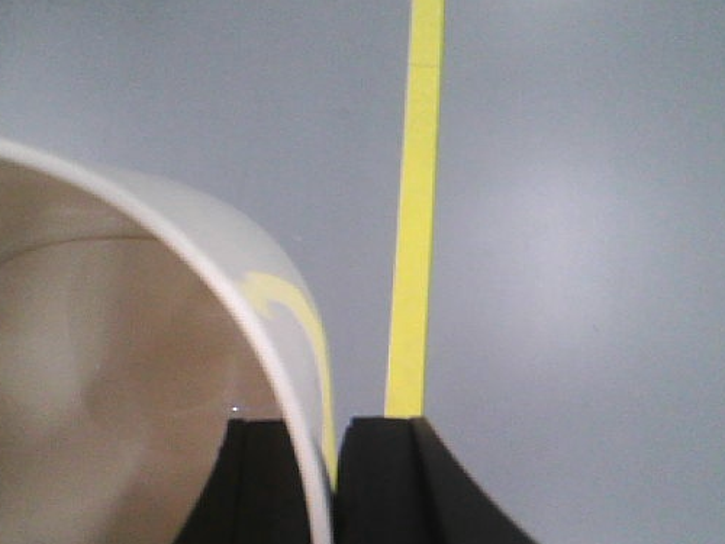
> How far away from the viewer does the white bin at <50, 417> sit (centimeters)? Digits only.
19.0
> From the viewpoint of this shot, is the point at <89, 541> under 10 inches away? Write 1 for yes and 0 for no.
1
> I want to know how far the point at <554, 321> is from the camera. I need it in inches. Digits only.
43.9
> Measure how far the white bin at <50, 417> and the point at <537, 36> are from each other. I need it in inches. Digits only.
50.4
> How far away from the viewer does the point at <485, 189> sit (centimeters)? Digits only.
120.2
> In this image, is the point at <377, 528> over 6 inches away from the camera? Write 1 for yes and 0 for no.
0
